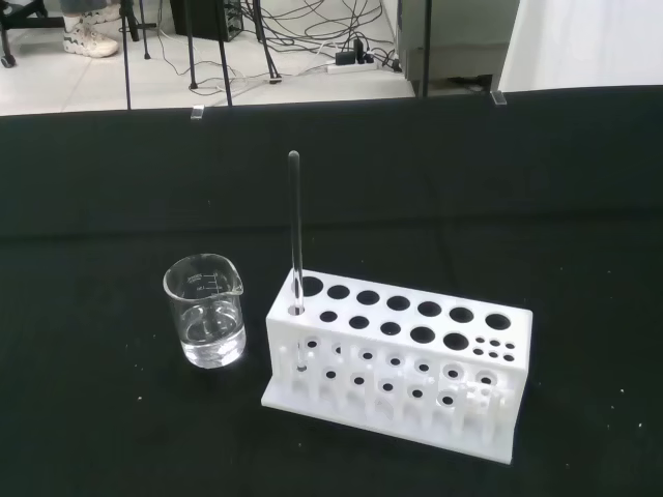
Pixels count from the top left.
Prompt: What distance is point (359, 96) from the camera at, in m?
Response: 2.690

Prompt: Which of point (467, 368) and point (42, 103) is at the greater distance from the camera?
Response: point (42, 103)

Prompt: Please tell me the depth of point (7, 130) as seen from the camera. Use m.
Response: 1.013

Prompt: Work out how far point (359, 96) is from point (294, 116). Use m.
Response: 1.725

